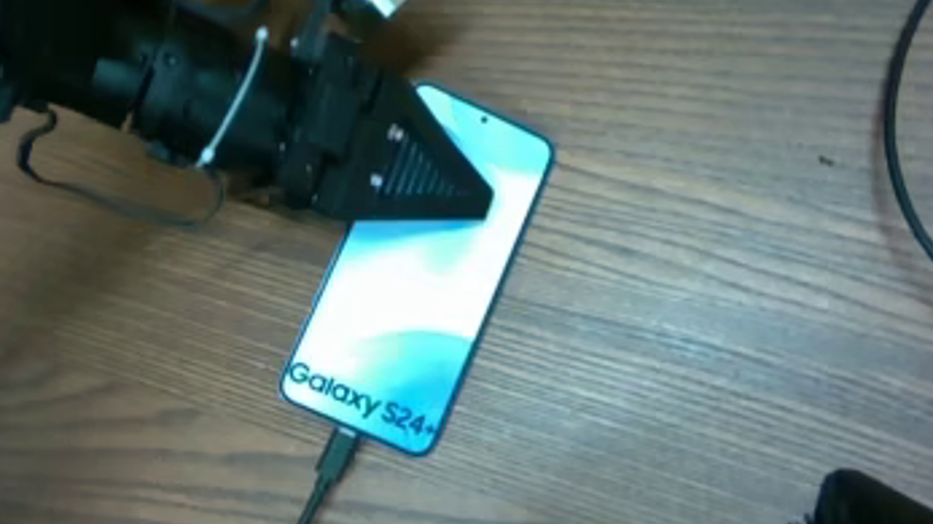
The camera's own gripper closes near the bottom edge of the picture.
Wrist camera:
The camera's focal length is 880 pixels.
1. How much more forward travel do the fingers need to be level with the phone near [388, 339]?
~271mm
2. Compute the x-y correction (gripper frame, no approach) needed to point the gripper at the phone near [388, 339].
3mm to the left, then 160mm down
